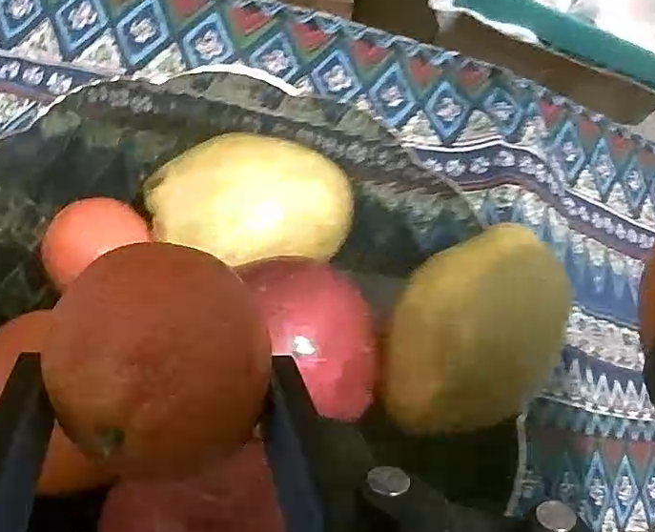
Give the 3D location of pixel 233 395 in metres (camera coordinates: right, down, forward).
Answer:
(-0.016, 0.022, 0.099)

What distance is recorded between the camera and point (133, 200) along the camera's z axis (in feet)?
0.76

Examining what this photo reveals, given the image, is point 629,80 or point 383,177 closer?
point 383,177

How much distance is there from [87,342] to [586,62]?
0.59 m

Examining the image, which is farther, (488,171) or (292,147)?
(488,171)

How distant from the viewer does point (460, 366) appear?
0.19 m

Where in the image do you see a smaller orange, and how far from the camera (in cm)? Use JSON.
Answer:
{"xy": [155, 356], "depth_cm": 9.1}

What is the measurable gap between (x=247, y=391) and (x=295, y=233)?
0.11m

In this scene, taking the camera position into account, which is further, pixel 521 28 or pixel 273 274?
pixel 521 28

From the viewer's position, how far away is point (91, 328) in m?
0.09

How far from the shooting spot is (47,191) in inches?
8.67

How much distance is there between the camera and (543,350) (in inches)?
7.64

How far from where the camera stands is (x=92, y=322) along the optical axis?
0.297 feet

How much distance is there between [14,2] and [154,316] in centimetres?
25.9

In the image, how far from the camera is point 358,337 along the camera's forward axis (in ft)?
0.65

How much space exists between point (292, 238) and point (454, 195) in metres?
0.08

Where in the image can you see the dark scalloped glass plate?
(3, 184)

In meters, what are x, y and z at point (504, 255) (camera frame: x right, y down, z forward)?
(0.061, -0.002, 0.195)

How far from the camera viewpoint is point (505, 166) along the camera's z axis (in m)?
0.30
